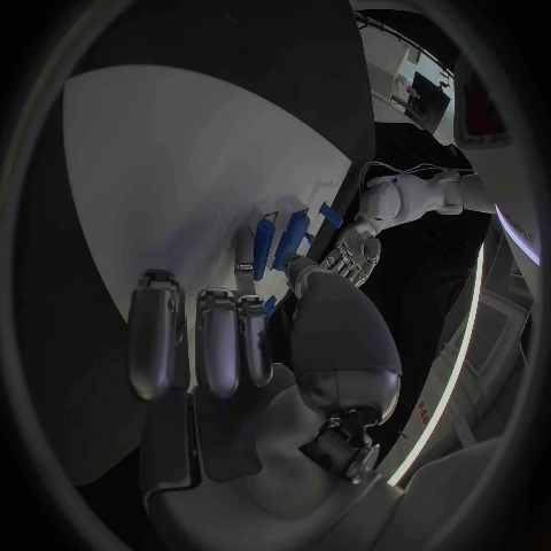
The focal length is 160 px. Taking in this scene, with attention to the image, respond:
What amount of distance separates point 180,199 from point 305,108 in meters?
0.108

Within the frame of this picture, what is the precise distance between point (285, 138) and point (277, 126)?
14 millimetres

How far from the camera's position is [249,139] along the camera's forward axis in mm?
78

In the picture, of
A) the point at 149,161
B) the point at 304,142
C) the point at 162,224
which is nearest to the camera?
the point at 149,161

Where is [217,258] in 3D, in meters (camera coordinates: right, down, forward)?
(-0.042, -0.010, 0.117)

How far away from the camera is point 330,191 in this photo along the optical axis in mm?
248

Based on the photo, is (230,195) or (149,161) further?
(230,195)

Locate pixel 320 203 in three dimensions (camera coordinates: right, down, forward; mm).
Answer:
(84, -97, 245)

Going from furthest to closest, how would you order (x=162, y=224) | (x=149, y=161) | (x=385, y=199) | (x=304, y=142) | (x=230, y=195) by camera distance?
(x=385, y=199), (x=304, y=142), (x=230, y=195), (x=162, y=224), (x=149, y=161)

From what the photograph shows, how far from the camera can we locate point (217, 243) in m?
0.108

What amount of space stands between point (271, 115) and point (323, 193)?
6.88 inches

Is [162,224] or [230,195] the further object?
[230,195]

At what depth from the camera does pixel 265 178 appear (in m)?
0.109

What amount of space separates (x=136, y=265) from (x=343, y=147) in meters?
0.274

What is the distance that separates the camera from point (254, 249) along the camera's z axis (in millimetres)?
125

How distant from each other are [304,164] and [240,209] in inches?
3.29

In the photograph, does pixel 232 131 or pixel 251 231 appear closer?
pixel 232 131

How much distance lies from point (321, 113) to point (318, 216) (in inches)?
6.91

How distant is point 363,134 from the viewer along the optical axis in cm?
23.6

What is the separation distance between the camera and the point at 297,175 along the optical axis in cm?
14.1

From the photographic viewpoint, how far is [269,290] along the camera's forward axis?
1.004ft

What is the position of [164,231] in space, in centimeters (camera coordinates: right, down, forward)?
(-5.6, -1.8, 6.8)

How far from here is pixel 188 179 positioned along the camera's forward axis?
6.4 centimetres
